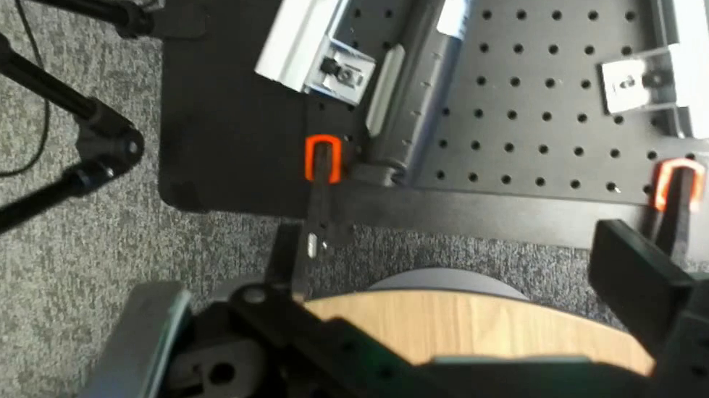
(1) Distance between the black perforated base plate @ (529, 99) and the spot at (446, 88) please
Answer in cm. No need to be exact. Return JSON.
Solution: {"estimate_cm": 7}
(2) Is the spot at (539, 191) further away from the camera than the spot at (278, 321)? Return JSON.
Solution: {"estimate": true}
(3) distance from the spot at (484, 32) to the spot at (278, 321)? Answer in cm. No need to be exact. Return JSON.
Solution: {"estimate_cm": 36}
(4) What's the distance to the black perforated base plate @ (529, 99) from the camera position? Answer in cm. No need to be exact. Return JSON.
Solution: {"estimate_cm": 40}
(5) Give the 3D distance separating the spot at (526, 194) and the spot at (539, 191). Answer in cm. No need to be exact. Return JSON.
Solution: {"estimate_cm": 1}
